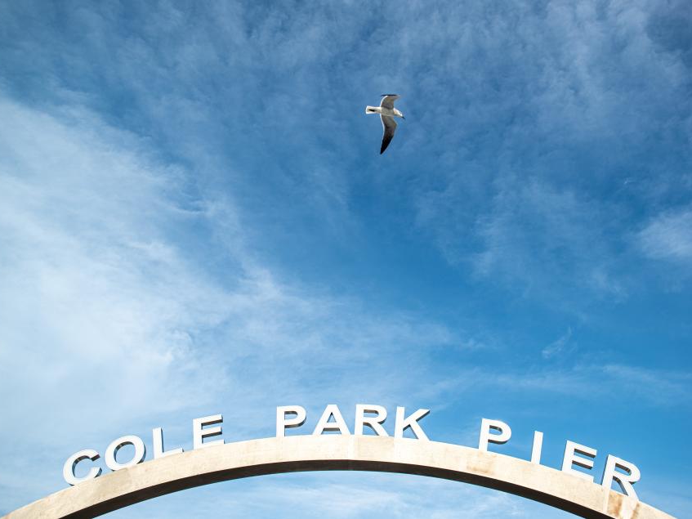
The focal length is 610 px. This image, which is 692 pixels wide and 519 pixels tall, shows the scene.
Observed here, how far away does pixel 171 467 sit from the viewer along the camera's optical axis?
1748 centimetres

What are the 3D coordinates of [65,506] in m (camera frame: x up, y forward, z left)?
(-6.97, 17.21, 7.91)

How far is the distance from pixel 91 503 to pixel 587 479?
13796 mm

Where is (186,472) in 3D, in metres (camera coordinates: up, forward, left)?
(-6.11, 17.41, 4.56)

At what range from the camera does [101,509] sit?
57.6 ft

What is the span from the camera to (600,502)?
16169 mm

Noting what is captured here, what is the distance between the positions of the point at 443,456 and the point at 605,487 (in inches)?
172

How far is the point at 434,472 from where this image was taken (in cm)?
1753

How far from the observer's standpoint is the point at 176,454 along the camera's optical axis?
17524mm

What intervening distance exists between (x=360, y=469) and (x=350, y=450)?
2.95 ft

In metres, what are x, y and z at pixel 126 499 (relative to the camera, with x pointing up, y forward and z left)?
(-6.93, 17.56, 6.34)

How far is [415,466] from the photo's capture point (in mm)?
17316

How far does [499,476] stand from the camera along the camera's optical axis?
55.3 ft

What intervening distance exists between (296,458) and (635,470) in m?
9.29

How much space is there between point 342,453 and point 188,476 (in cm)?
446

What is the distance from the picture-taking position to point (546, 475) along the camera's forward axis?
54.6 ft

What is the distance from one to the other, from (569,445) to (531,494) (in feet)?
5.88

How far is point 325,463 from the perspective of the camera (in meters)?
17.6
